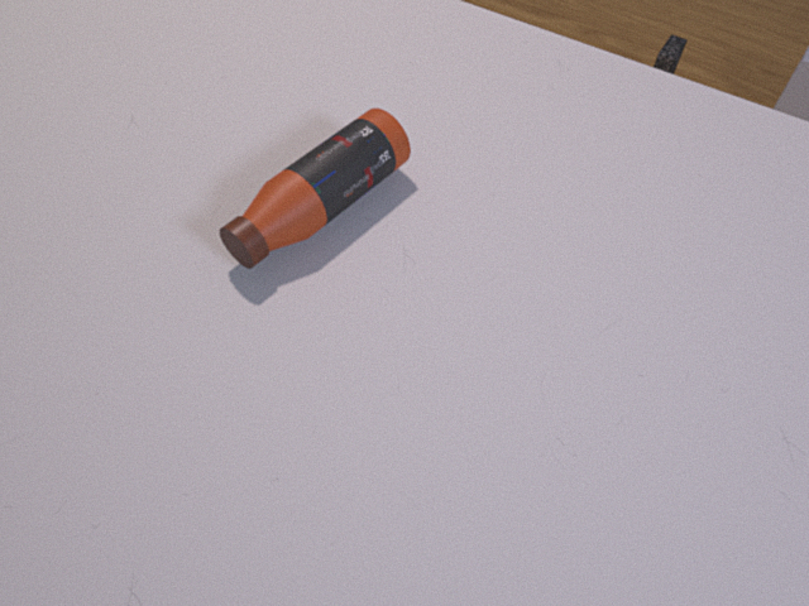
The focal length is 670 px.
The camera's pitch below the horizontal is 54°.
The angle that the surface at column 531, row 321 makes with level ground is 0°.
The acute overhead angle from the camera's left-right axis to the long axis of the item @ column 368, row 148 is 49°.
